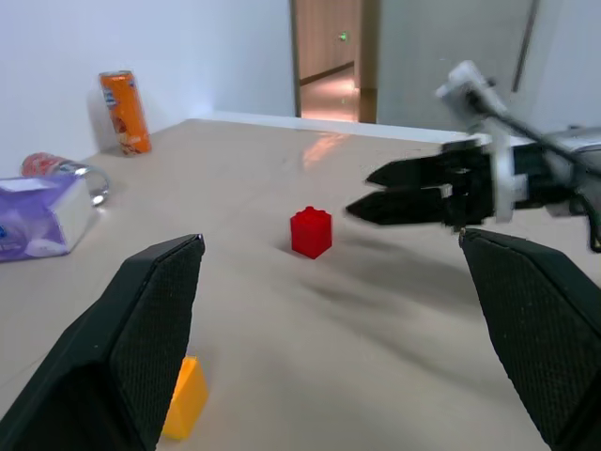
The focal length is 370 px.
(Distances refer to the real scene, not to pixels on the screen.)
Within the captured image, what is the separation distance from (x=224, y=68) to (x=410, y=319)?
834 millimetres

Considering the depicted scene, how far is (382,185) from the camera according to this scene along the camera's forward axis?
30.5 cm

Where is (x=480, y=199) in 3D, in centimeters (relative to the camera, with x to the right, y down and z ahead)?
(12.8, -1.9, 26.4)

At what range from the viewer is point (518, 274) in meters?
0.076

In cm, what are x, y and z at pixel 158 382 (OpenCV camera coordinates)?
(-2.8, 3.0, 7.1)

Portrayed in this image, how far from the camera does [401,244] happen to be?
371mm

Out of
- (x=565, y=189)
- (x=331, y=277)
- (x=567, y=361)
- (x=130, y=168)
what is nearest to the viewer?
(x=567, y=361)

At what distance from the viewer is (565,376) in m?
0.063

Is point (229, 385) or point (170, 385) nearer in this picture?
point (170, 385)

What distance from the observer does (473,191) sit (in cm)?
26.3

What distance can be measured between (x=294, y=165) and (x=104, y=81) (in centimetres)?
33.9

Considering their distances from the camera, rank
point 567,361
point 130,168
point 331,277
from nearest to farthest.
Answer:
point 567,361 → point 331,277 → point 130,168

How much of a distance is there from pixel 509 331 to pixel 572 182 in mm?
216

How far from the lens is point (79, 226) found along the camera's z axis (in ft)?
1.391

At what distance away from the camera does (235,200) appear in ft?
1.587

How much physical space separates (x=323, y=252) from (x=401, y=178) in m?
0.114

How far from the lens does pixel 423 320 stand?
0.926ft

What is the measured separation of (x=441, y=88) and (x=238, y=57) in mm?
817

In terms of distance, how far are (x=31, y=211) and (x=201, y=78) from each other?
594 mm

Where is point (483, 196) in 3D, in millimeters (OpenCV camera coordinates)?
(130, -21, 262)

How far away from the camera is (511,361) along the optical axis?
7.9cm

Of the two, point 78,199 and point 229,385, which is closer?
point 229,385

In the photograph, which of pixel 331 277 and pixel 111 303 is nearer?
pixel 111 303
